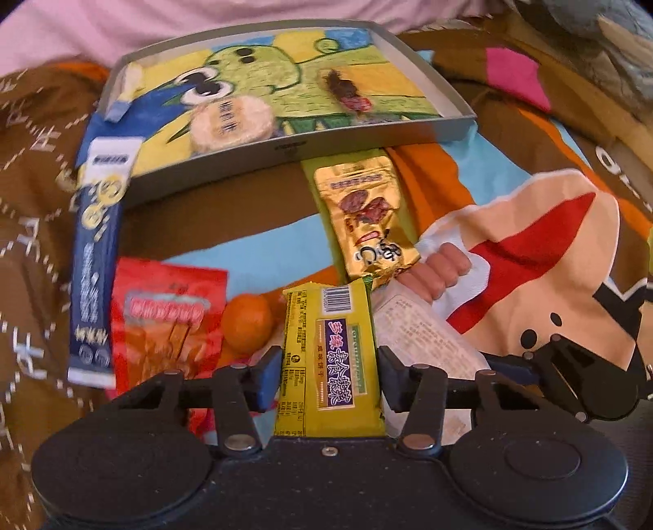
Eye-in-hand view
Tell me the distance from the viewpoint to pixel (x=226, y=34). I need it in cm.
28.0
Please give distance of pixel (x=142, y=101) from pixel (x=298, y=170). I need it in cm.
21.4
What distance separates pixel (x=282, y=111) from the camera, in cm?
25.3
Which is closer: pixel (x=443, y=364), pixel (x=142, y=101)?
pixel (x=443, y=364)
What's the depth to pixel (x=425, y=292), in cm?
21.8
What distance separates pixel (x=468, y=54) from the camera, in cm?
24.8
Give me the depth of pixel (x=298, y=170). I need it in cm.
23.0
Could you tell me how far apart pixel (x=226, y=34) and pixel (x=282, y=111) really are, in cm?
18.2
